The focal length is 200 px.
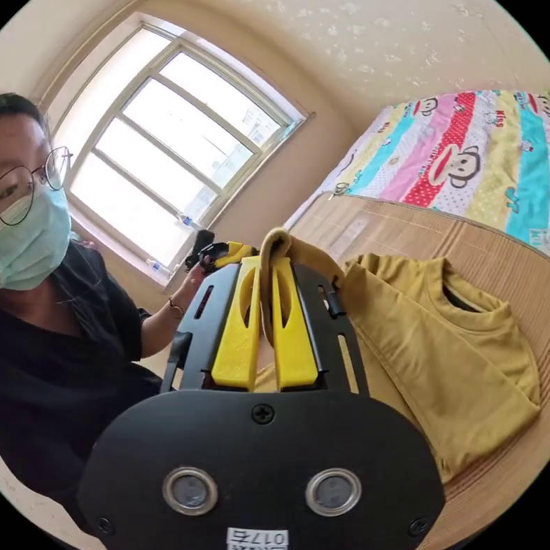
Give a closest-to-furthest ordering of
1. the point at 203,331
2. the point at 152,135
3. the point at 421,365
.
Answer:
the point at 203,331
the point at 421,365
the point at 152,135

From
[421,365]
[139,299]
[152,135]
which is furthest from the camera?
[139,299]

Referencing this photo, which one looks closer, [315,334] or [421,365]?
[315,334]

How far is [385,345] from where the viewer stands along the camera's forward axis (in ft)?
1.14

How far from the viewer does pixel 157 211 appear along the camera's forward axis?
1485 millimetres

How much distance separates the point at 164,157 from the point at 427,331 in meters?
1.89

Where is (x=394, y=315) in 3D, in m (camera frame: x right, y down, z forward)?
(0.248, 0.087, 0.364)

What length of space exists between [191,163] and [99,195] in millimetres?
974

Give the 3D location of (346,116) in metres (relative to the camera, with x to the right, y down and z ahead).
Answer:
(0.617, -1.288, 1.239)

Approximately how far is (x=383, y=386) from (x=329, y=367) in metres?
0.35

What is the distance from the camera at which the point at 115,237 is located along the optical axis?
4.807 ft

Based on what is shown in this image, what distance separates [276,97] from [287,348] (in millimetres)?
1825

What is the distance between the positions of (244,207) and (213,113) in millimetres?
853

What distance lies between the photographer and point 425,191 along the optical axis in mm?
450

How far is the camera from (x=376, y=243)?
0.52 metres

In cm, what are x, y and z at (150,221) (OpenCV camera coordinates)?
(-112.5, -47.3, 150.8)

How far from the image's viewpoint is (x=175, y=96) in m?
1.07

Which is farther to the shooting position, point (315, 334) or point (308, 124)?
point (308, 124)

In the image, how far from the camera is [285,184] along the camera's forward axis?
4.765 feet

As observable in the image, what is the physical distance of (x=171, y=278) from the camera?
161.5 cm

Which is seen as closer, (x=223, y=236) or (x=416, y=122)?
(x=416, y=122)

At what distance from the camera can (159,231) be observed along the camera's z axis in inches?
61.69

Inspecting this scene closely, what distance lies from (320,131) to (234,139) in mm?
709
